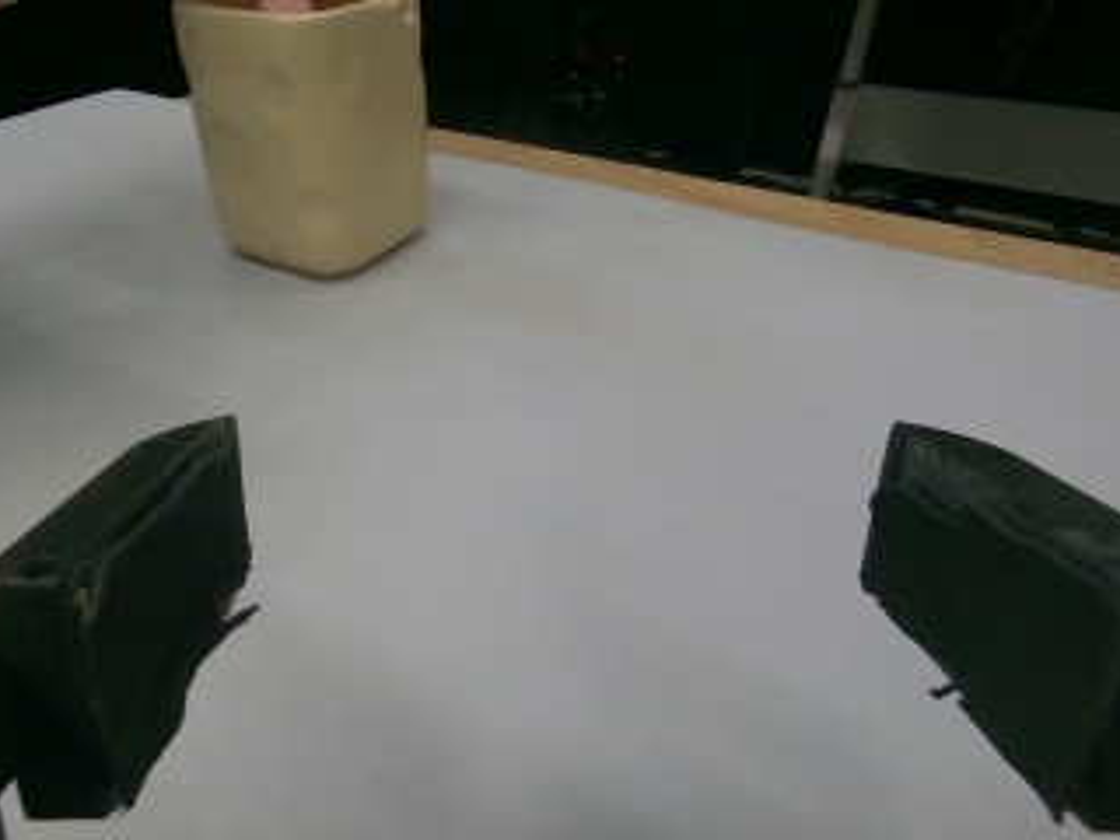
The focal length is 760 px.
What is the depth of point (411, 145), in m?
0.346
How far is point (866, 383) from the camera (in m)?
0.277
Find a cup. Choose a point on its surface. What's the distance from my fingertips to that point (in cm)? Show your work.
Where the fingertips would meet: pixel (538, 463), depth: about 11.2 cm
Cup: pixel (306, 78), depth: about 29.0 cm
Ahead = object depth - fingertip depth = 29.0 - 11.2 = 17.8 cm
Right of the fingertips: about -7.5 cm
Down from the fingertips: about -13.7 cm
Distance = sqrt(ahead^2 + right^2 + down^2) = sqrt(17.8^2 + (-7.5)^2 + (-13.7)^2) = 23.7 cm
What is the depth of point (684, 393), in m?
0.274
